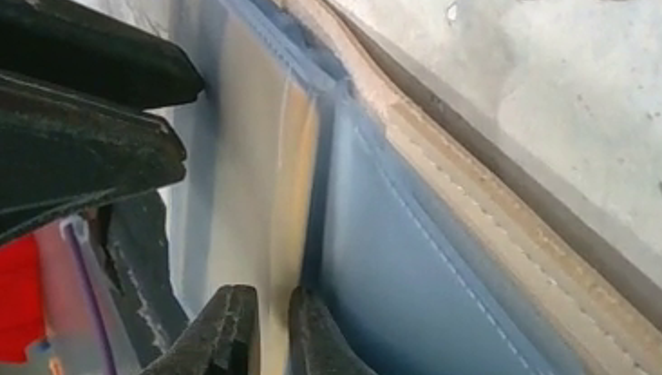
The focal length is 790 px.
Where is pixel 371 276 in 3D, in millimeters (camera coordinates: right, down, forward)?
(6, 14, 123)

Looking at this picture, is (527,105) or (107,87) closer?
(527,105)

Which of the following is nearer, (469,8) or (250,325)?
(469,8)

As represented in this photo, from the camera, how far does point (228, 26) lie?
15.0 cm

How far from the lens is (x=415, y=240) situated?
111mm

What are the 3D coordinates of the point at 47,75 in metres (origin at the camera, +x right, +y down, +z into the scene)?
(-0.056, -0.022, 0.154)

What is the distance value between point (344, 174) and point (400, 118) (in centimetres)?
1.7

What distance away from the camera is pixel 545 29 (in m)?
0.089

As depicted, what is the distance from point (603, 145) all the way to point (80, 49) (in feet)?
0.341

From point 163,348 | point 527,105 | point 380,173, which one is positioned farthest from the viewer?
point 163,348

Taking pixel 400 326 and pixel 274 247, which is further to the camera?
pixel 274 247

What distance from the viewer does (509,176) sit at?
0.100 metres

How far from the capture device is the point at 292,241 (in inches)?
5.55

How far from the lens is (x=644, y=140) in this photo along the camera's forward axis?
3.15 inches

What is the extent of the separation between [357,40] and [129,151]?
4.9 cm

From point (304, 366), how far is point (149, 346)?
0.244m

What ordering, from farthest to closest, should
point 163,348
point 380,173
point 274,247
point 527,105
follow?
1. point 163,348
2. point 274,247
3. point 380,173
4. point 527,105

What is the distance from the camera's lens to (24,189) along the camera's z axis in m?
0.150

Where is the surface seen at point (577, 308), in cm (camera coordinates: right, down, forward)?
(2.8, 1.4, 8.9)

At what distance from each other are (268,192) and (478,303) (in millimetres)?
55

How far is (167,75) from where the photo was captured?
15.7cm

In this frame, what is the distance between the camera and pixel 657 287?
83mm

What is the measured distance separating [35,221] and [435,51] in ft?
0.307
